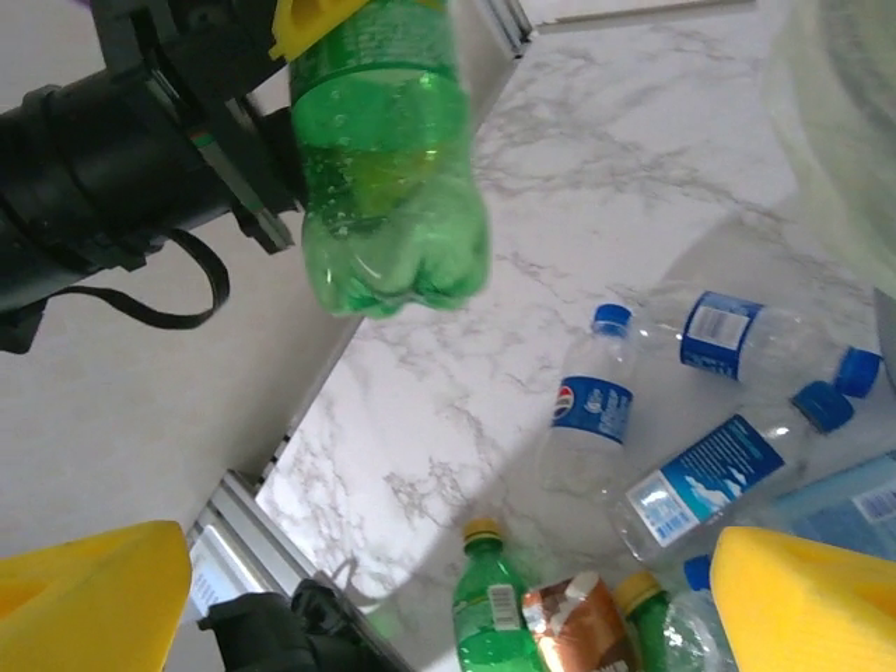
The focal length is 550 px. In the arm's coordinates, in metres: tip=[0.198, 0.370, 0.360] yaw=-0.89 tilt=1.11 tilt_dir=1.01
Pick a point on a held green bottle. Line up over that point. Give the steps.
Held green bottle: pixel (385, 154)
Going straight down, the gripper lands at: (757, 660)
Gap right in the image ≈ -0.021 m
Gap up in the image ≈ 0.115 m
Image right, in the arm's axes = (cos(yaw), sin(yaw)) = (cos(-0.89), sin(-0.89)) = (0.629, -0.777)
Image up, in the arm's axes = (-sin(yaw), cos(yaw)) = (0.777, 0.629)
Move = gap right × image right + gap up × image up = -0.021 × (0.629, -0.777) + 0.115 × (0.777, 0.629) = (0.076, 0.089) m
Goal = tip + move = (0.198, 0.370) + (0.076, 0.089) = (0.274, 0.459) m
Length of the move = √(0.076² + 0.089²) = 0.117 m
Already lined up (within 0.02 m)? 0.117 ≥ 0.02, so no
